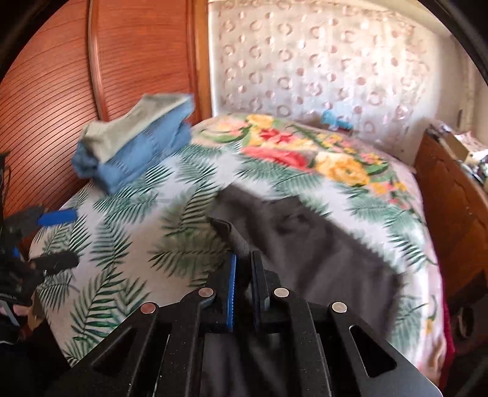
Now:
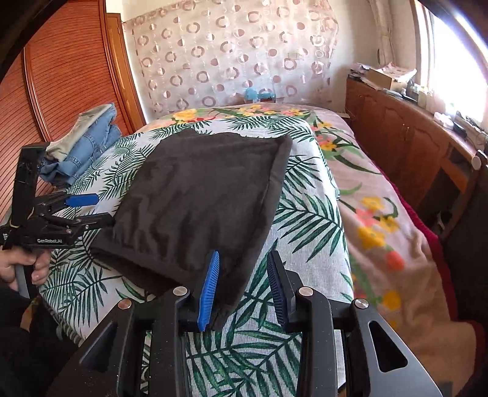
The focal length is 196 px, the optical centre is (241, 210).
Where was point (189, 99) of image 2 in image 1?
[265, 101]
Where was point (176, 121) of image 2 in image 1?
[249, 124]
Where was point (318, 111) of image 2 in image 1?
[395, 164]
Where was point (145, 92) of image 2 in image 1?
[220, 79]
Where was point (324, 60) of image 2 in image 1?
[409, 107]
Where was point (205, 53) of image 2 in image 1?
[292, 59]
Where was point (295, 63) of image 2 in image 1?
[380, 100]
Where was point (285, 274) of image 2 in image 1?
on the gripper
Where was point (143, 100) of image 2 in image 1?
[216, 87]
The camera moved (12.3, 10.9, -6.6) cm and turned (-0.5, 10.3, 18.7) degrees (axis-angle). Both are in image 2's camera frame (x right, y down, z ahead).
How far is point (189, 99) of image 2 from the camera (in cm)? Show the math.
Match in image 1: (265, 101)
Lens distortion: too large to triangulate
Depth by eye ≈ 187.8 cm
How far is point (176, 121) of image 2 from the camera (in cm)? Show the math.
Match in image 1: (249, 124)
Lens distortion: too large to triangulate
Depth by eye ≈ 113.3 cm
